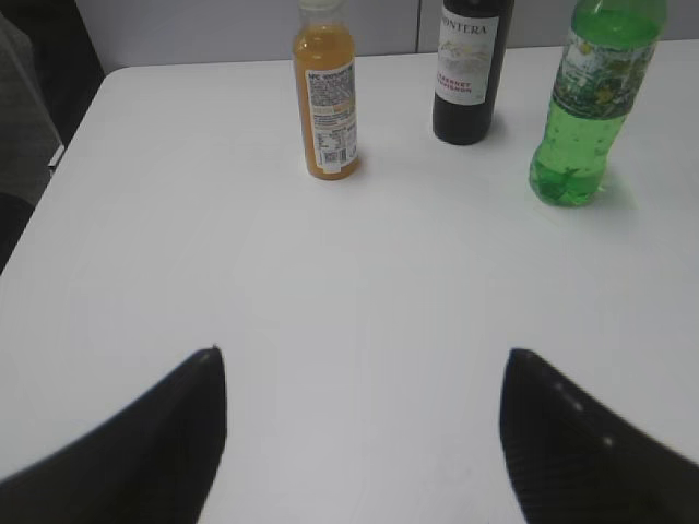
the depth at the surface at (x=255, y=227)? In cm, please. Estimated at 49.0 cm.
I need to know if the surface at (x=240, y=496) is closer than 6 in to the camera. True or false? false
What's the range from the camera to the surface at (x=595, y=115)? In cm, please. That's 41.4 cm.
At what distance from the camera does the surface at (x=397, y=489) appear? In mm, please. Roughly 335 mm from the viewpoint.
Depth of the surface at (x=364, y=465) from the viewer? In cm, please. It's roughly 34.5 cm from the lens.
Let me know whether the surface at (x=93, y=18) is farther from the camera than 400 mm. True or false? true
